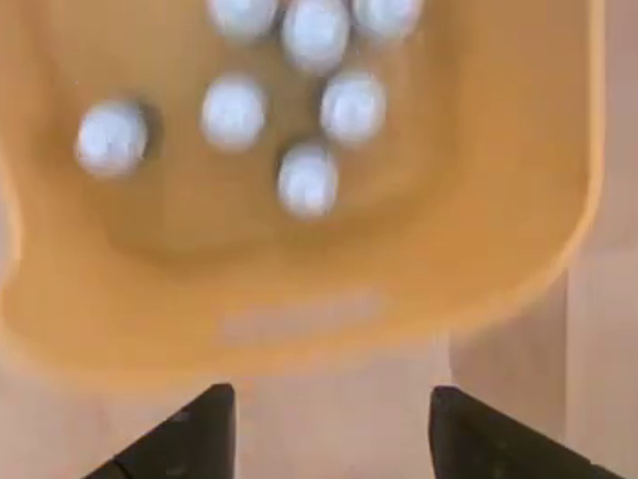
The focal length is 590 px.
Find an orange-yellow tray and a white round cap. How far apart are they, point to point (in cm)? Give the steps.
Orange-yellow tray: at (170, 287), depth: about 18.3 cm
White round cap: at (114, 132), depth: about 15.7 cm
Gap across the image: about 4.1 cm
Depth gap = 18.3 - 15.7 = 2.6 cm
Distance = sqrt(gap across the image^2 + depth gap^2) = sqrt(4.1^2 + 2.6^2) = 4.9 cm
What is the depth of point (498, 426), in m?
0.086
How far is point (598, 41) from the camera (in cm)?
12.6
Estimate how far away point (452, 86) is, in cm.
18.1
